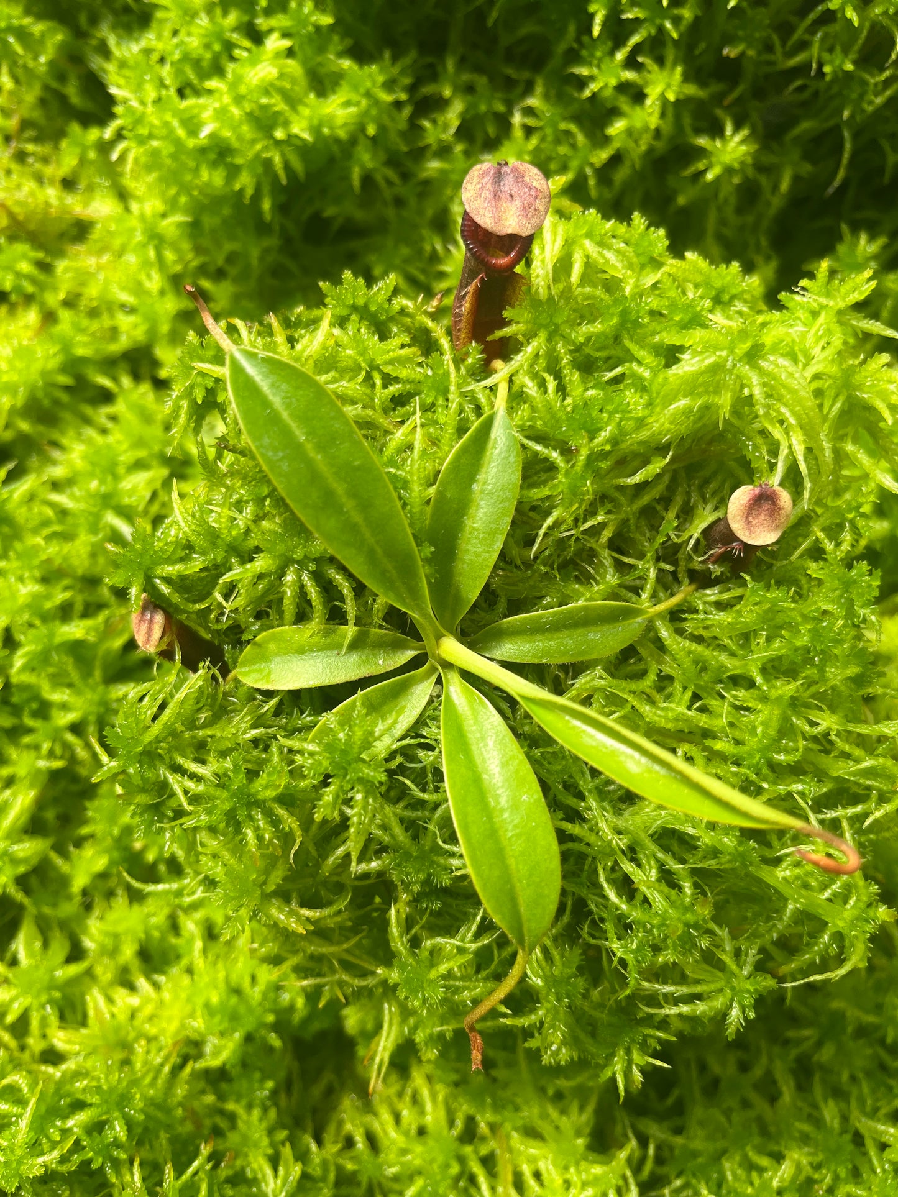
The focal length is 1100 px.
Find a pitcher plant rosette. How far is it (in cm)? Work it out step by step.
Pixel: (439, 607)
Opposite edges: (187, 290), (833, 870)
Apparent span = √((833 - 187)² + (870 - 290)²) = 868 px
Actual span ≈ 10.0 cm
Depth = focal length · actual span / apparent span = 1100 · 10.0 / 868 = 12.7 cm
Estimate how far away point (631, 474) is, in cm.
13.9
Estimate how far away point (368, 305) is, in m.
0.143
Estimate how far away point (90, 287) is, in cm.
17.5
